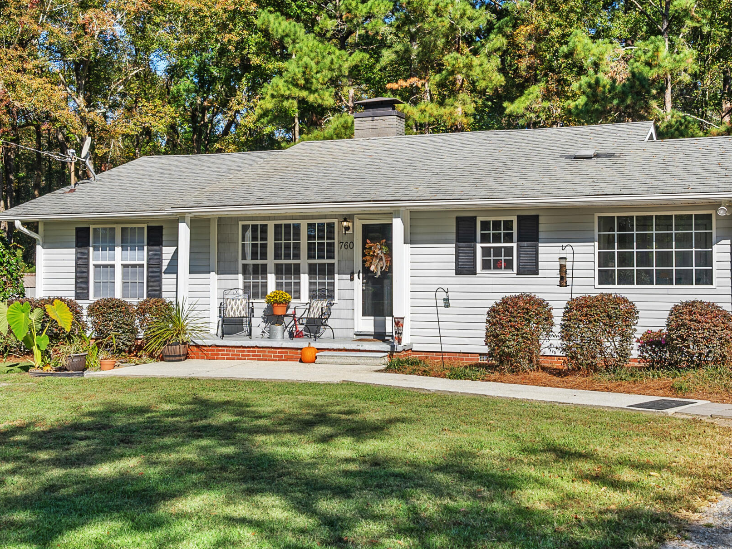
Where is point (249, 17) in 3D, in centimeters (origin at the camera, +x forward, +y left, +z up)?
(2797, 418, 936)

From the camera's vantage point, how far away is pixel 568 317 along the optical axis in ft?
37.3

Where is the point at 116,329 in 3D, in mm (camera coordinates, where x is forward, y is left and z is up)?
(14675, 4580, -1004)

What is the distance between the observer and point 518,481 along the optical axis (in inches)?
223

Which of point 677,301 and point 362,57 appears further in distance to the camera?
point 362,57

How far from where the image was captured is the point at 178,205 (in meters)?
15.5

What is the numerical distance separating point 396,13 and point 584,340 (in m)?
19.1

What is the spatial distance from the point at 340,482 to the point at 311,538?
124 cm

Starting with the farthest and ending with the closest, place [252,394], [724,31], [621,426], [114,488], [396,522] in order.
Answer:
1. [724,31]
2. [252,394]
3. [621,426]
4. [114,488]
5. [396,522]

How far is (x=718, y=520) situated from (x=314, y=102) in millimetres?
22211

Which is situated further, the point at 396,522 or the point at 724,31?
the point at 724,31

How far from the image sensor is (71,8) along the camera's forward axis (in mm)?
25890

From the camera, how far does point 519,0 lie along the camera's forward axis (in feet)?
85.9

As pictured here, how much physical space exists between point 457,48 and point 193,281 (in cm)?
1449

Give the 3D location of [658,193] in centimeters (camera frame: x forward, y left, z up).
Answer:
(1142, -455, 126)

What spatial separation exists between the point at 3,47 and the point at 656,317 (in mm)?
23795

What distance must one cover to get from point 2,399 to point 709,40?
22999 mm

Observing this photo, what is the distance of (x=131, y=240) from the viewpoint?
16472mm

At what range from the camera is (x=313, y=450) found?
6810 mm

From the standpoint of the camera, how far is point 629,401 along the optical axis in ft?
30.3

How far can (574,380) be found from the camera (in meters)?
10.9

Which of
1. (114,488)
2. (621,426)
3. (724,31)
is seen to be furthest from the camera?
(724,31)

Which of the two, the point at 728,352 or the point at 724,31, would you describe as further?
the point at 724,31
